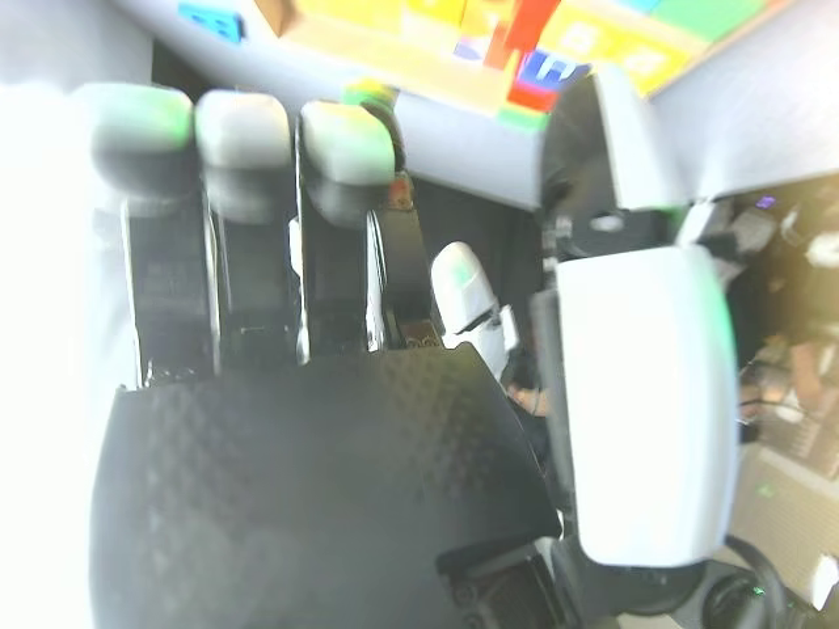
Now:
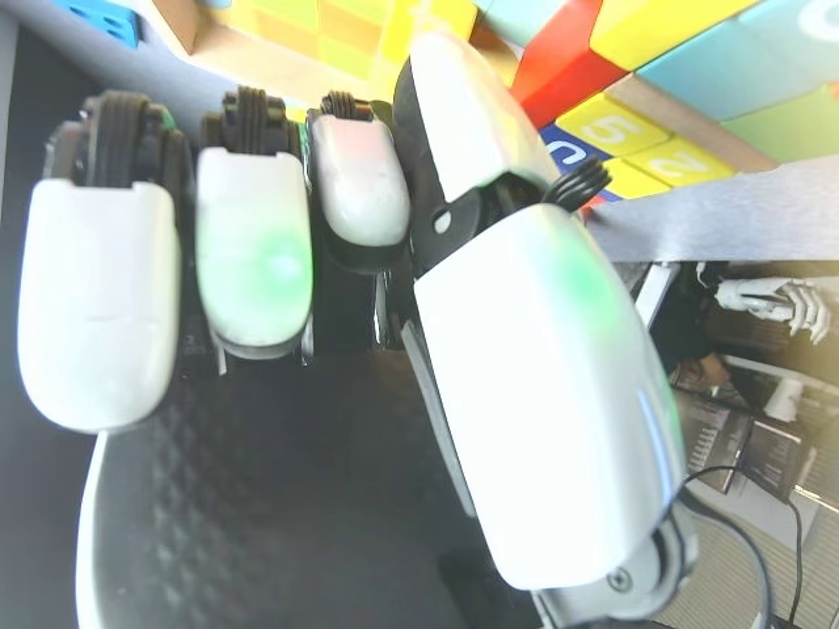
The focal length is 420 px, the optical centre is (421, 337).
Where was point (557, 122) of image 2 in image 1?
[543, 39]
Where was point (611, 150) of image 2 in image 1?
[590, 55]
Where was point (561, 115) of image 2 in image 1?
[543, 32]
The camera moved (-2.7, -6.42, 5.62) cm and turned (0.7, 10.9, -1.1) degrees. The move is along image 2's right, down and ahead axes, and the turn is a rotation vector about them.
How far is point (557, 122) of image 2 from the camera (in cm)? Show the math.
Same point in image 1: (543, 39)
Lens distortion: too large to triangulate
Depth: about 15.5 cm
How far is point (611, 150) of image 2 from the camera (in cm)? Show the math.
Same point in image 1: (590, 55)
Lens distortion: too large to triangulate
Depth: about 16.2 cm
